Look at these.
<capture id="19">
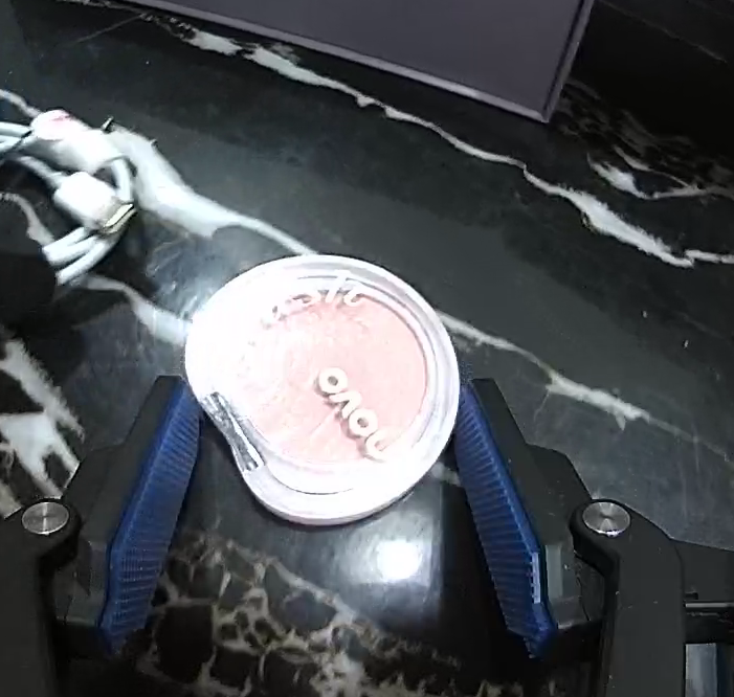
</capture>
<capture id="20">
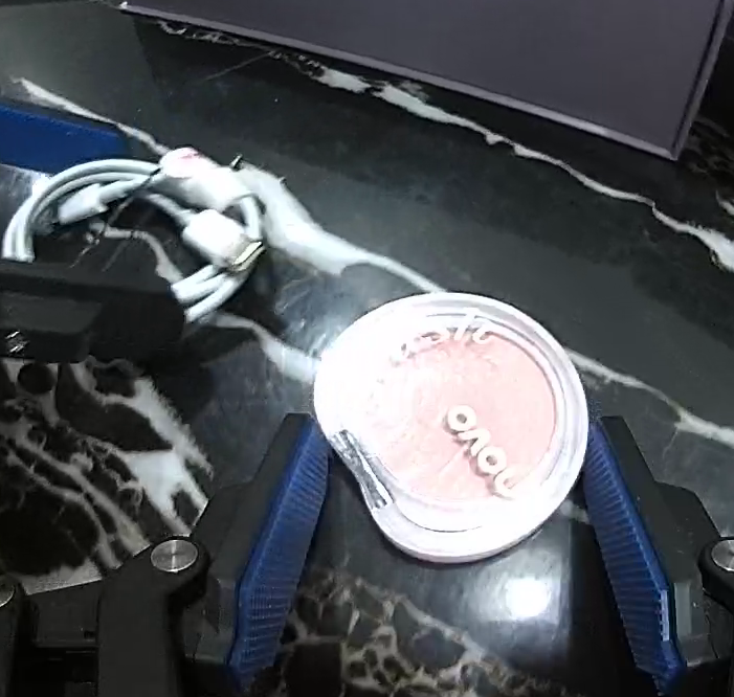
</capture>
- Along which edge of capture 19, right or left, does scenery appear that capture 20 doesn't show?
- Right
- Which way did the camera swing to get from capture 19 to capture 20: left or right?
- Left
